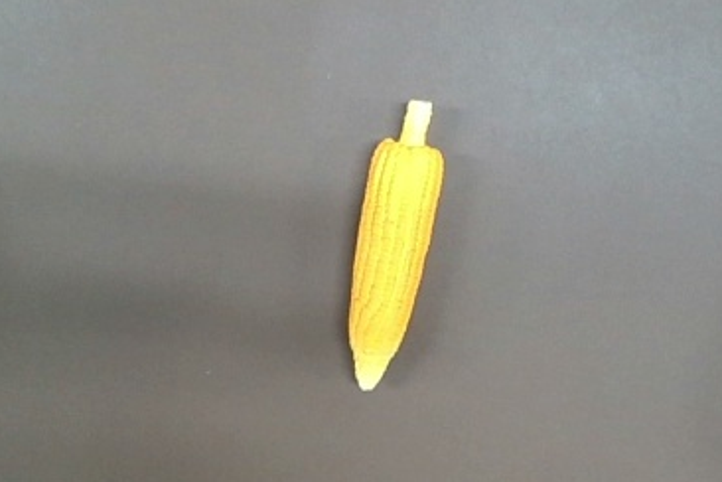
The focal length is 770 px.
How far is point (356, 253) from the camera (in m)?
0.534
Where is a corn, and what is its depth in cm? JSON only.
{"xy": [405, 174], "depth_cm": 50.8}
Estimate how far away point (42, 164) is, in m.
0.562
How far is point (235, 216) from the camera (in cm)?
56.3
